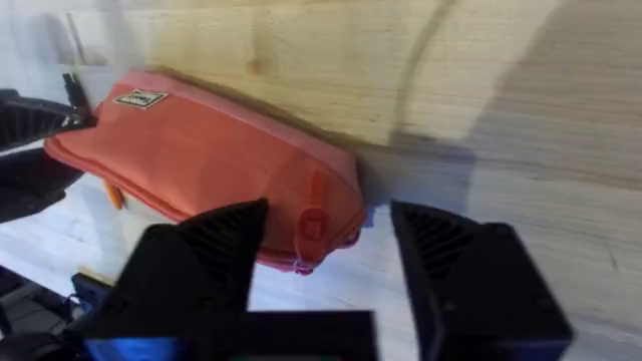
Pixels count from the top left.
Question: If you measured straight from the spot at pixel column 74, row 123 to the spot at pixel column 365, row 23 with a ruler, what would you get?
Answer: 0.206 meters.

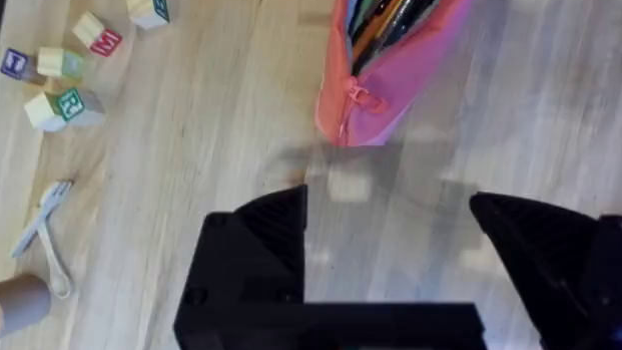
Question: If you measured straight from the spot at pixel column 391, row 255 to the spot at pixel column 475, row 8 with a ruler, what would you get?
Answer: 0.261 meters.

